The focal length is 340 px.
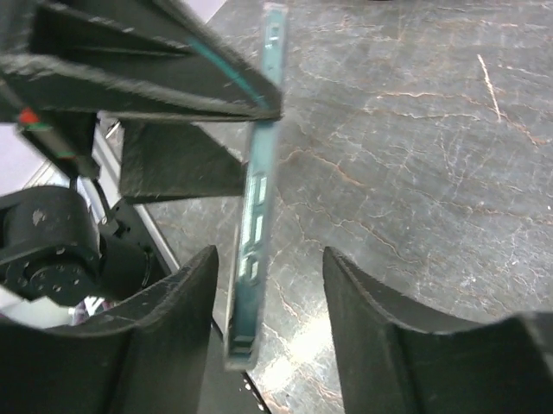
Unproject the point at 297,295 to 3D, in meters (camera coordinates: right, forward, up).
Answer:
(0.019, 0.288, -0.075)

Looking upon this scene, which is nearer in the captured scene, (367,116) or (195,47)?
(195,47)

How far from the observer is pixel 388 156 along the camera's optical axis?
0.29 meters

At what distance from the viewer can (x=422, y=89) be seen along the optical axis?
29.9 centimetres

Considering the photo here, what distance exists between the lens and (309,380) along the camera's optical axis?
0.855ft

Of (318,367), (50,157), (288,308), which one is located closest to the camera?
(50,157)

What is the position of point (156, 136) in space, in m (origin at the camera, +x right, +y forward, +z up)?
(-0.068, 0.194, 0.041)

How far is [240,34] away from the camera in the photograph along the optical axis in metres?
0.44

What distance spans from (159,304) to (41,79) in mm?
73

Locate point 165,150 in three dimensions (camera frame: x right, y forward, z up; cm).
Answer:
(-6.3, 19.3, 3.3)

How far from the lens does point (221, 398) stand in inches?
11.21

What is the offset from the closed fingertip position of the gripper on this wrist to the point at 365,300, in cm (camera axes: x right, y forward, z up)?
(2.5, -6.2, -0.3)

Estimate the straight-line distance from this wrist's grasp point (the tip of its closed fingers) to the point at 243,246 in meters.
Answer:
0.03

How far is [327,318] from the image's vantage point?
270mm

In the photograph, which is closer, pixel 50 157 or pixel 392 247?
pixel 50 157

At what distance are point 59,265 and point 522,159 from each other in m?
0.35

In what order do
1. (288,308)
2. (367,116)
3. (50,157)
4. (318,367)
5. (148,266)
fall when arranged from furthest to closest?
(148,266) → (367,116) → (288,308) → (318,367) → (50,157)

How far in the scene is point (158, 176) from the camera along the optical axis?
0.618 ft

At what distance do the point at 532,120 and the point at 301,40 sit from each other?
0.807 ft

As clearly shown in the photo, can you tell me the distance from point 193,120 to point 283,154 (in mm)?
228

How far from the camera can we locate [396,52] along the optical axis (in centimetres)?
32.4

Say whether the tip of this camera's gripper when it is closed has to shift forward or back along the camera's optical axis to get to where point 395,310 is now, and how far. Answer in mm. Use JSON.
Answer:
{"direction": "back", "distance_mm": 69}

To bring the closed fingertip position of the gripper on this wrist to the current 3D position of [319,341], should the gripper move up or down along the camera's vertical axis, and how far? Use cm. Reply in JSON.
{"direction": "down", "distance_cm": 8.6}

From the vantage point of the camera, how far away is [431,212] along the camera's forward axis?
26.2 centimetres

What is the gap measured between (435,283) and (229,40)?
0.39 meters

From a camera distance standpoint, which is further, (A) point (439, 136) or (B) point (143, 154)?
(A) point (439, 136)

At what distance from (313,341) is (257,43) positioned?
1.146 ft
